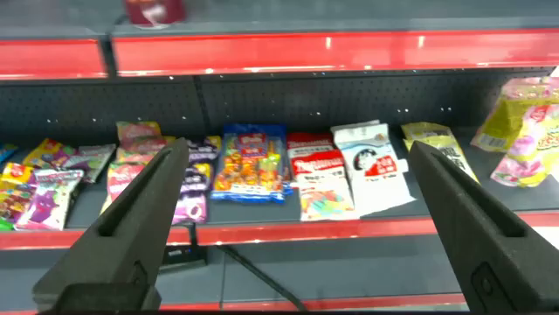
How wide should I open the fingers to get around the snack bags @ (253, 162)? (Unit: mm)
approximately 160 mm

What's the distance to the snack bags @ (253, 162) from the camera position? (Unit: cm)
approximately 67.2 cm

